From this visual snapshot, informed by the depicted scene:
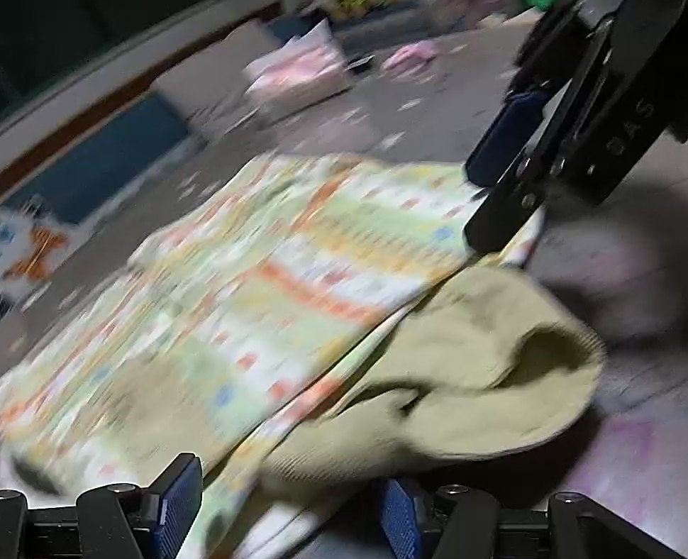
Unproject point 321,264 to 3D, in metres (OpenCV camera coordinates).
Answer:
(-0.012, -0.008, 0.273)

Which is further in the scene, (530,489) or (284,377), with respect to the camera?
(284,377)

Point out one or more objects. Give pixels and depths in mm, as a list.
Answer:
- cloth [270, 294]: 264 mm

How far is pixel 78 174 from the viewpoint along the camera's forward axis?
175.3 centimetres

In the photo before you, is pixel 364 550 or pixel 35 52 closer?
pixel 364 550

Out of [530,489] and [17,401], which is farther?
[17,401]

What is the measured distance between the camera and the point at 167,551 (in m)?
0.09

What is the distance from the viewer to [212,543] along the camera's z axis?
0.503ft

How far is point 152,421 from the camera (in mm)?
215

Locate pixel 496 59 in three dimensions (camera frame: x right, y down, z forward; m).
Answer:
(0.164, -0.233, 0.503)

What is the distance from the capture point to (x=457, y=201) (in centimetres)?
27.3

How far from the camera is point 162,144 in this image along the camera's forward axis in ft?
6.48

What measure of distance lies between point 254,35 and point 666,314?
7.647ft

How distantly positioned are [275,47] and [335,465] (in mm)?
2337

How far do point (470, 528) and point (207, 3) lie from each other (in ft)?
11.04

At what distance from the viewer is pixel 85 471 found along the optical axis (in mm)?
213

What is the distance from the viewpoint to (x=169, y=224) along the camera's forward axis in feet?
1.59

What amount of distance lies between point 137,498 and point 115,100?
95.87 inches
